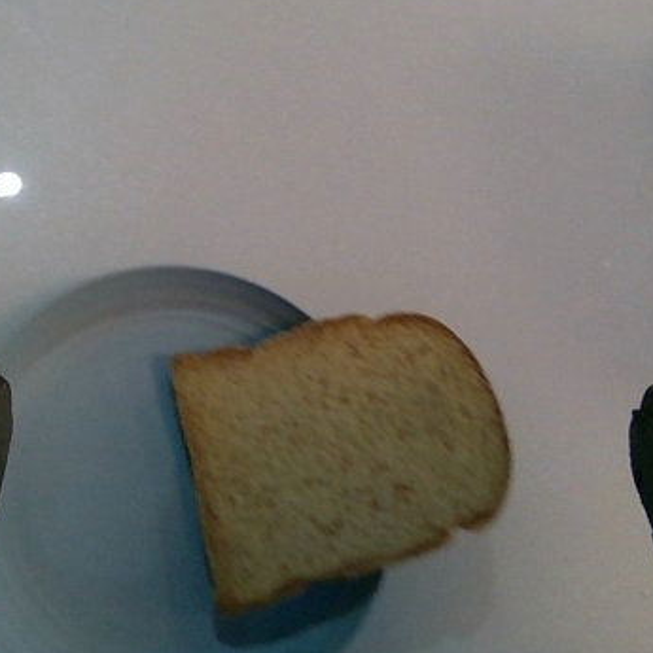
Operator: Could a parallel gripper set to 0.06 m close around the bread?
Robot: no
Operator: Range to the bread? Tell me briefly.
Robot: 0.325 m.
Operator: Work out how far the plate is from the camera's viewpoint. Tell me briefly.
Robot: Roughly 0.323 m.
